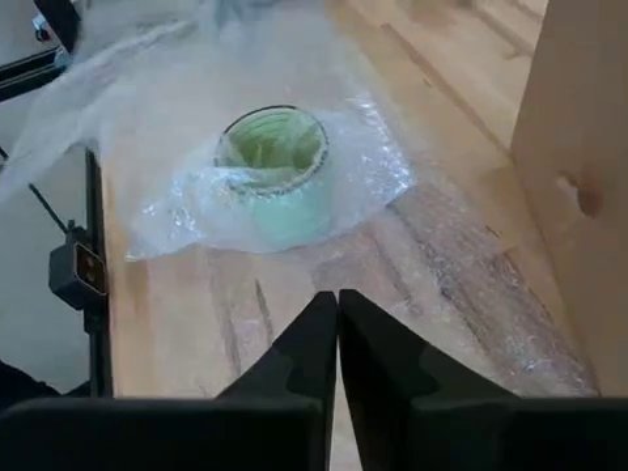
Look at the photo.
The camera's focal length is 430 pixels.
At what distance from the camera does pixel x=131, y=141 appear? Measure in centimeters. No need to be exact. About 53 centimeters
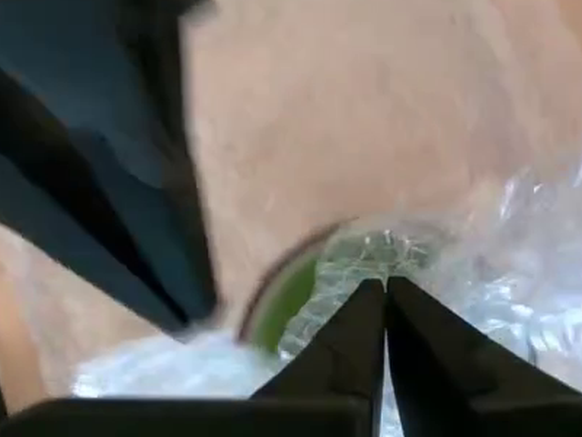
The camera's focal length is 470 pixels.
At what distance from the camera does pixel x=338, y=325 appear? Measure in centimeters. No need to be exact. About 8 centimeters
